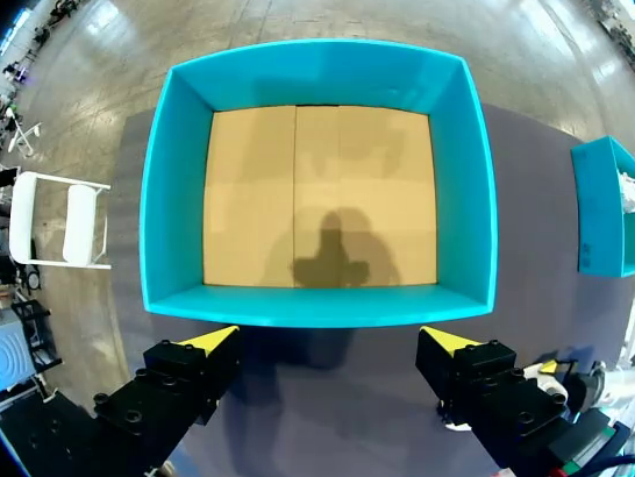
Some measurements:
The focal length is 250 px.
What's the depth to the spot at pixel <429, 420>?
From the lens, the spot at pixel <429, 420> is about 33.5 centimetres away.

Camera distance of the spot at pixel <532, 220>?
The spot at pixel <532, 220> sits 32.8 centimetres from the camera.

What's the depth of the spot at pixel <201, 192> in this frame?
The distance between the lens and the spot at pixel <201, 192> is 34.6 centimetres.

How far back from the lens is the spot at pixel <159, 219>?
From the lens, the spot at pixel <159, 219> is about 24.4 centimetres away.

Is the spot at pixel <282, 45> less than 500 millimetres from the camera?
Yes

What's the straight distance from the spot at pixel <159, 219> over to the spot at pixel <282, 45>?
The straight-line distance between the spot at pixel <159, 219> and the spot at pixel <282, 45> is 24.1 centimetres.

